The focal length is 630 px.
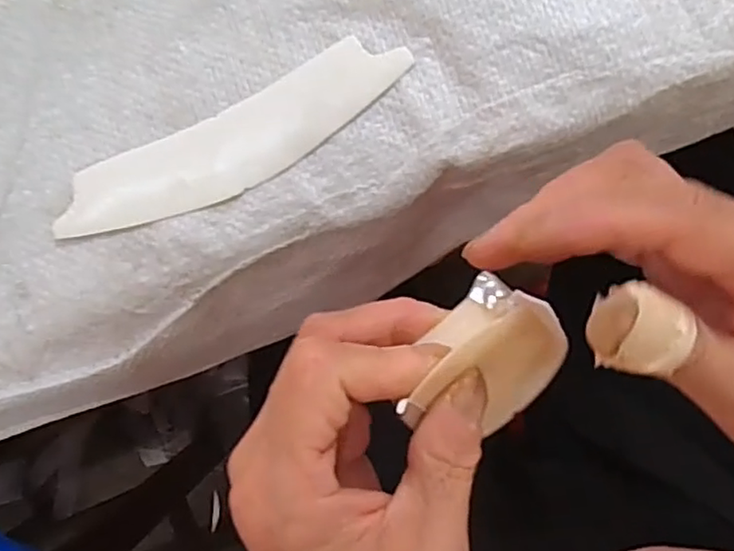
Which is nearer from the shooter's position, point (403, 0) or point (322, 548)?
point (322, 548)

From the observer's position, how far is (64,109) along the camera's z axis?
0.268 metres

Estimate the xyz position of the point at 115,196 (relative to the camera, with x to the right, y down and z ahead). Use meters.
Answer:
(-0.103, -0.032, 0.260)

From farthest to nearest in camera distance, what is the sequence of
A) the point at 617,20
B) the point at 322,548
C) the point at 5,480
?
1. the point at 5,480
2. the point at 617,20
3. the point at 322,548

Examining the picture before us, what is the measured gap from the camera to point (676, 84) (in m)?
0.246

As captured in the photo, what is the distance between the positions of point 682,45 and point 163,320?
9.22 inches

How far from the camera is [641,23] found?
0.244m

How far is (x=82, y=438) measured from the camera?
101.0cm

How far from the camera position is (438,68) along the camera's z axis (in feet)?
0.834

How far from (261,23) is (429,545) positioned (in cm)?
20.9

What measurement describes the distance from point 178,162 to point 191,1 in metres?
0.070

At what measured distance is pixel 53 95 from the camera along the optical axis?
10.54 inches

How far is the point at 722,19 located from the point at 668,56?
2.5 cm

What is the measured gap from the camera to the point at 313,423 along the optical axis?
15.9cm

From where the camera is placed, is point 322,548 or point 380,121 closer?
point 322,548

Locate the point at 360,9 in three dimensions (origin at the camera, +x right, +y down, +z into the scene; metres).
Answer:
(-0.003, -0.108, 0.258)

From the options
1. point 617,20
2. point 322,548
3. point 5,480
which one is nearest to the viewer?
point 322,548

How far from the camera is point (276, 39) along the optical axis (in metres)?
0.262

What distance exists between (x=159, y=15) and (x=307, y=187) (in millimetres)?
98

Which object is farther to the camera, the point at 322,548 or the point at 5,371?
the point at 5,371

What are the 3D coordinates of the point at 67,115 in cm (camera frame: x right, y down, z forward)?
(-12.7, -6.8, 26.8)

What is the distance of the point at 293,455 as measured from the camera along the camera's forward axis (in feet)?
0.524

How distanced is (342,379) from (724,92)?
0.207 metres
